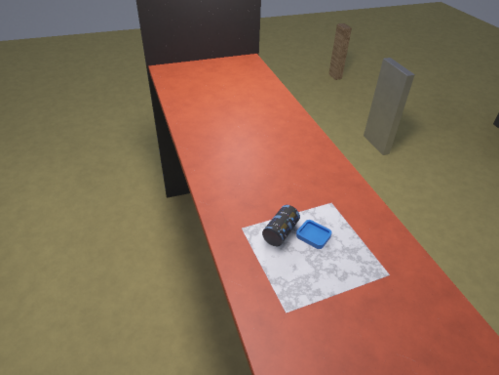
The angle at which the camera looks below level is 41°.
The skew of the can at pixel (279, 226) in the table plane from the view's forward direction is 30°.
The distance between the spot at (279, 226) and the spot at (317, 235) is 13.3 cm.
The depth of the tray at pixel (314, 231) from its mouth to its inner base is 1.0 cm.
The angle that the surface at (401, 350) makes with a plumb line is 90°.
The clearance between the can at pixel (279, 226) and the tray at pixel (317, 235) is 1.3 cm.
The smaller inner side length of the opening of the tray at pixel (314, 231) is 6.2 cm.
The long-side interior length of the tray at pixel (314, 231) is 7.3 cm.
